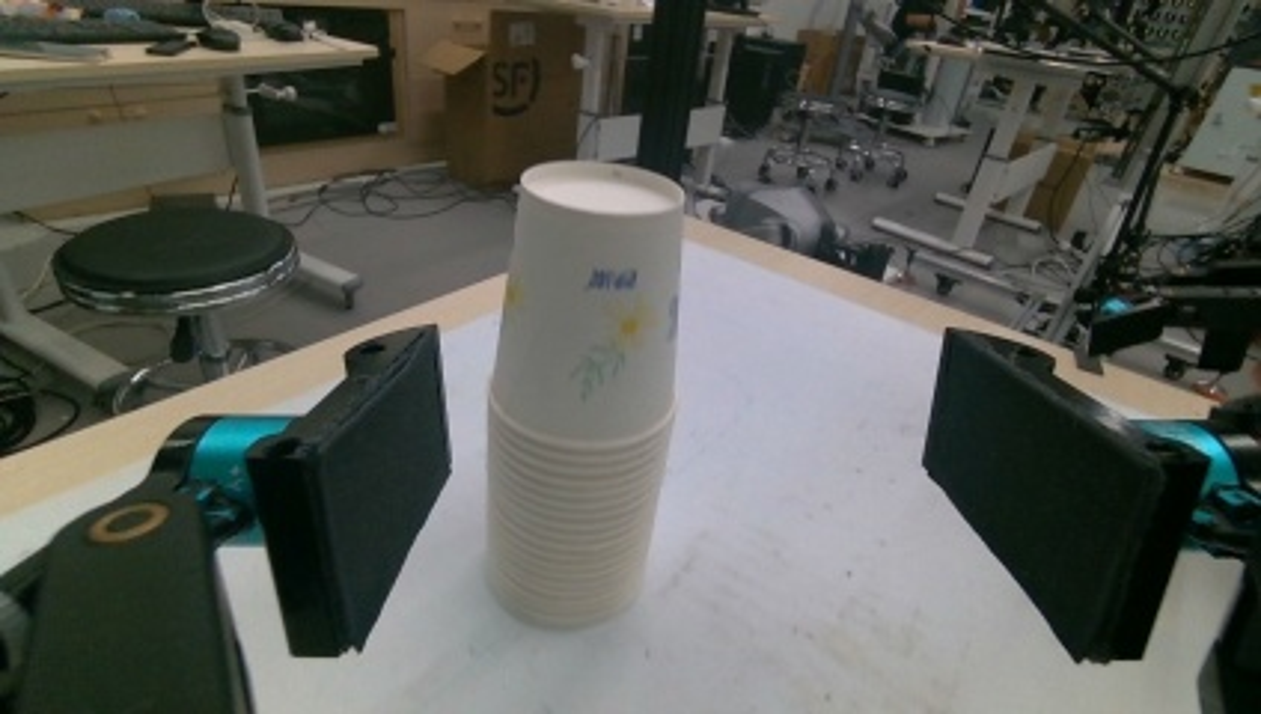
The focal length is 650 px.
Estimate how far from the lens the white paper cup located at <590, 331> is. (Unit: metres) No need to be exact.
Roughly 0.20 m
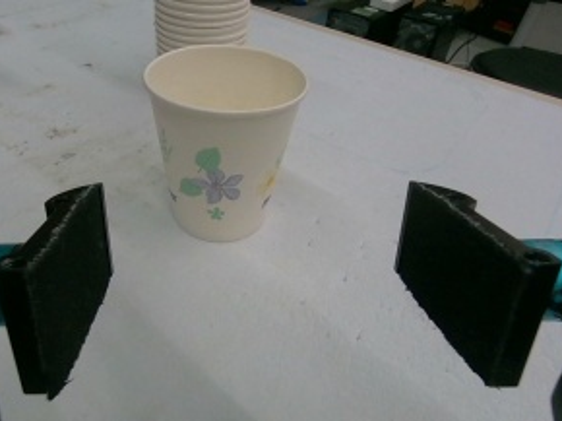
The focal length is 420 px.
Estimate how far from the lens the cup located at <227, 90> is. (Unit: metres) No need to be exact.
Roughly 0.23 m
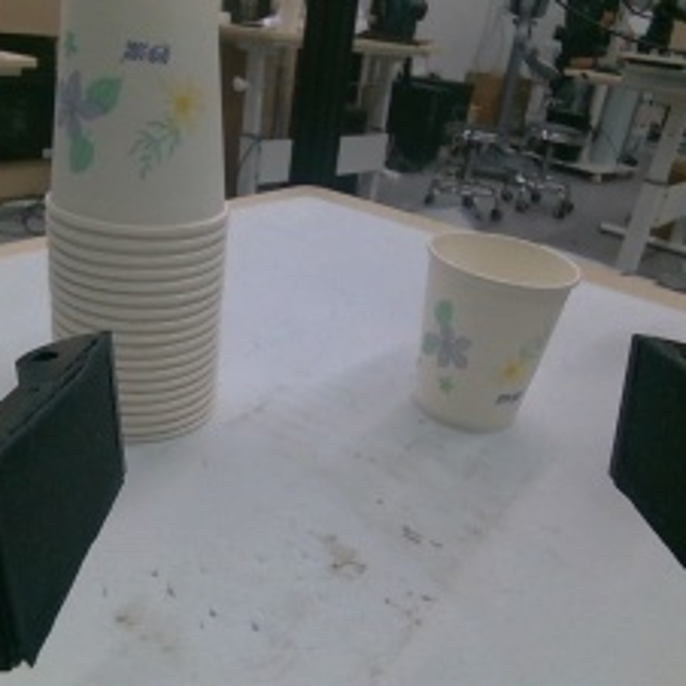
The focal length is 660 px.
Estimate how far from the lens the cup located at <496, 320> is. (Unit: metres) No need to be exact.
Roughly 0.29 m
